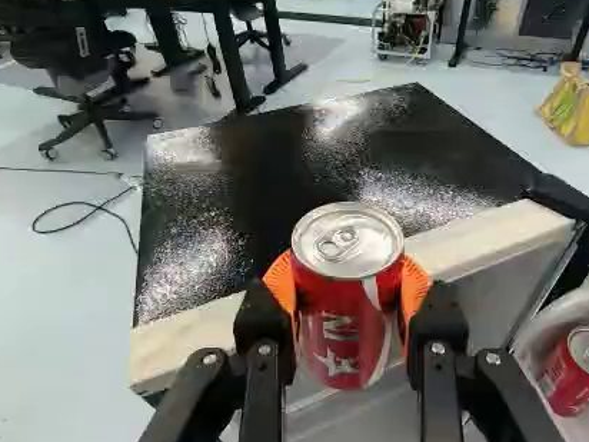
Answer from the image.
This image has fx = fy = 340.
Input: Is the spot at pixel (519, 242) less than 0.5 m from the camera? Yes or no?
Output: yes
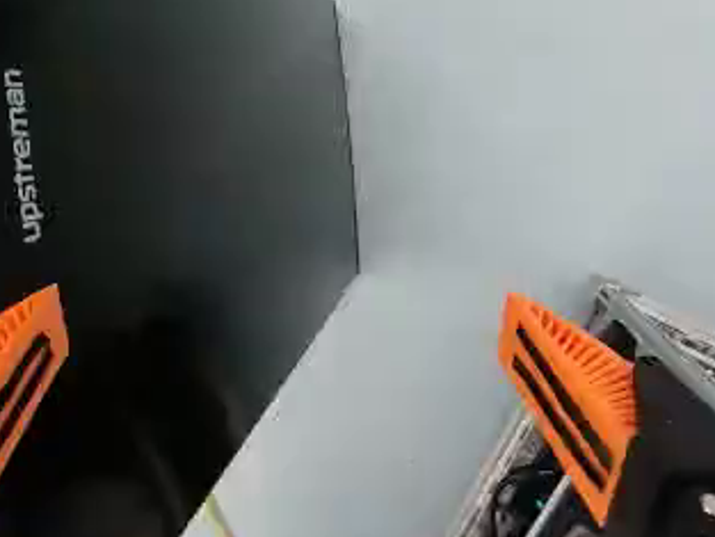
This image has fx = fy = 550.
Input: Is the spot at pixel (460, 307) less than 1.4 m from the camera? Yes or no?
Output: yes
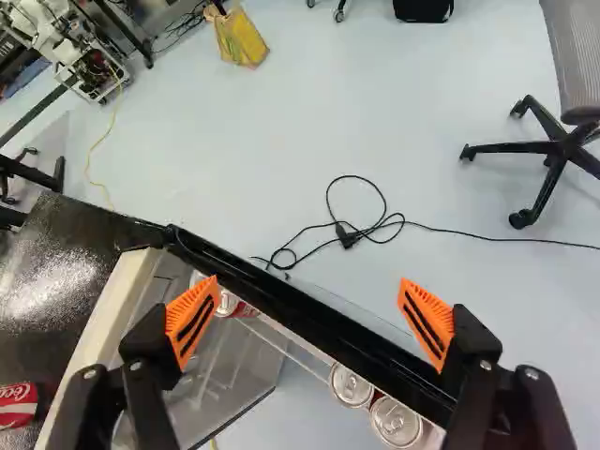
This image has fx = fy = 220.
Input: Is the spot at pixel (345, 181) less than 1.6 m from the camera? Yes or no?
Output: yes
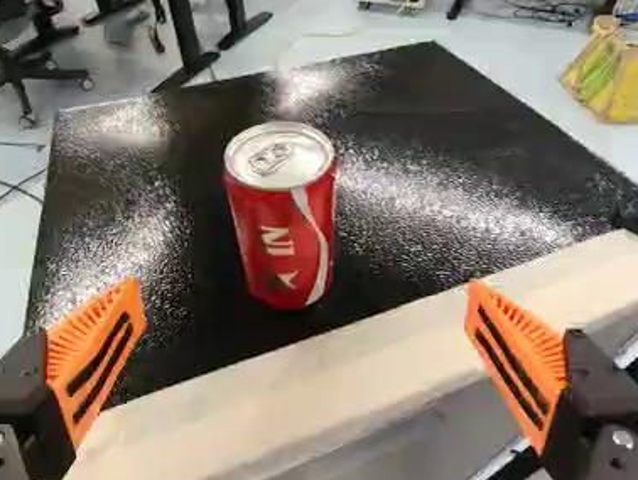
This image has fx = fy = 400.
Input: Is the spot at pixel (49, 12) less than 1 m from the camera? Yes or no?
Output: no
